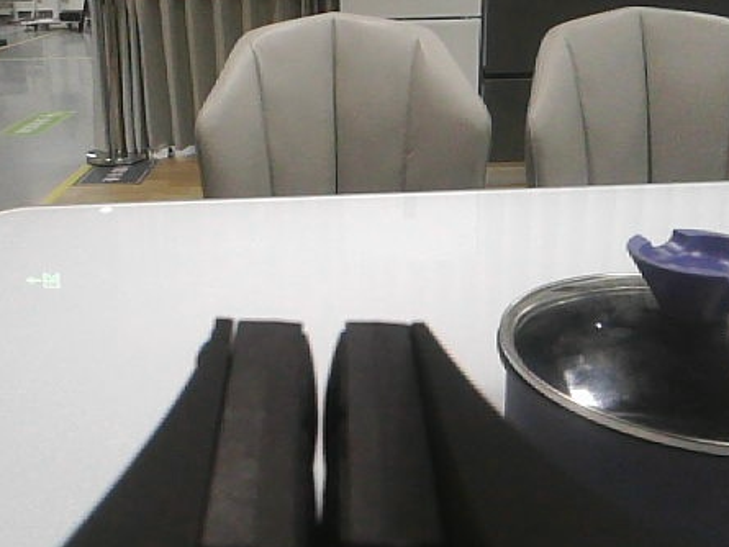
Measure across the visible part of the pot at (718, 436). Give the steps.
Physical span ≈ 14.0 cm
Edges: (674, 231), (674, 529)
Apparent span = 529 - 231 = 298 px
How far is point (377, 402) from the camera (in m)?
0.100
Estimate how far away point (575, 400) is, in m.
0.338
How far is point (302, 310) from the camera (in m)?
0.640
